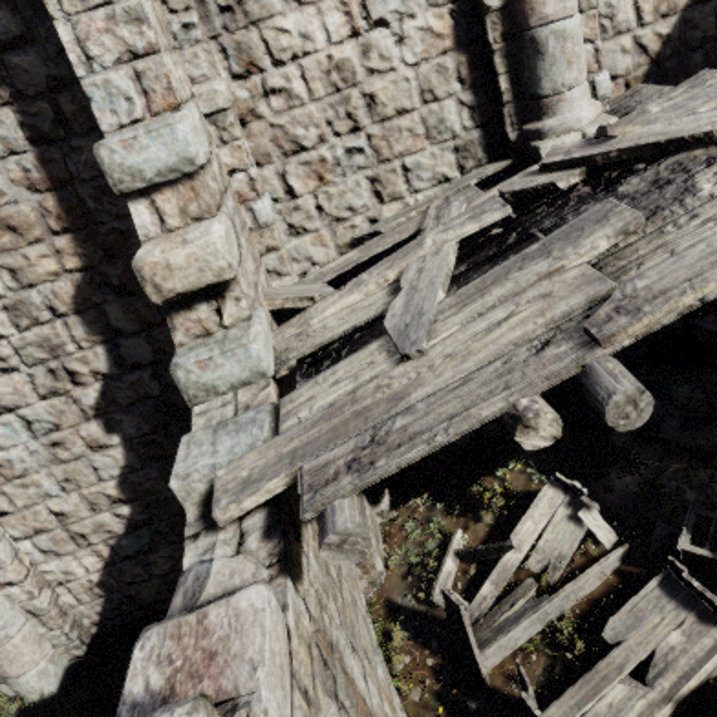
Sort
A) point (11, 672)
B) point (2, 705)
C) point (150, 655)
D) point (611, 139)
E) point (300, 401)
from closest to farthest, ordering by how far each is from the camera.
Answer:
1. point (150, 655)
2. point (300, 401)
3. point (611, 139)
4. point (11, 672)
5. point (2, 705)

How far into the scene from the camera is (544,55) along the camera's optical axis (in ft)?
19.4

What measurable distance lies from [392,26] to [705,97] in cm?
342

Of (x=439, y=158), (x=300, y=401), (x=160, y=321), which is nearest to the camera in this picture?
(x=300, y=401)

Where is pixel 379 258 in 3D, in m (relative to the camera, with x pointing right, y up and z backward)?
(0.25, 1.13, -6.43)

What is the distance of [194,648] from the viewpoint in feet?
11.2

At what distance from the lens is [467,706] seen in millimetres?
6751

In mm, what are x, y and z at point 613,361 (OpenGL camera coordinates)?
(1524, -10, -3370)

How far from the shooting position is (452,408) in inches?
147

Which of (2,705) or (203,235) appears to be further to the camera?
(2,705)

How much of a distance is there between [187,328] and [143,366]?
260 cm

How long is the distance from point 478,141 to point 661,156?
248cm

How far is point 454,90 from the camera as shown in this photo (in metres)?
6.58

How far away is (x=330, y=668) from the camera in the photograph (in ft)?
14.5

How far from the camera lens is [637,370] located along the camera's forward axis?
8295mm

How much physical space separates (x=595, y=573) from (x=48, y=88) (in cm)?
815

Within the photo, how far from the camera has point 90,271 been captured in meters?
7.21

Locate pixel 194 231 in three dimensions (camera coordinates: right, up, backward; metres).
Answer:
(-1.41, 1.14, -5.20)

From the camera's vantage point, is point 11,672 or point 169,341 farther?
point 11,672

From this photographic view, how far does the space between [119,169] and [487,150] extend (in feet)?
13.8

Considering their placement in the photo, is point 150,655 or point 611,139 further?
point 611,139

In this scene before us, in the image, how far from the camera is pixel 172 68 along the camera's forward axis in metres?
5.45

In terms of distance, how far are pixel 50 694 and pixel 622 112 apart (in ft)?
36.5
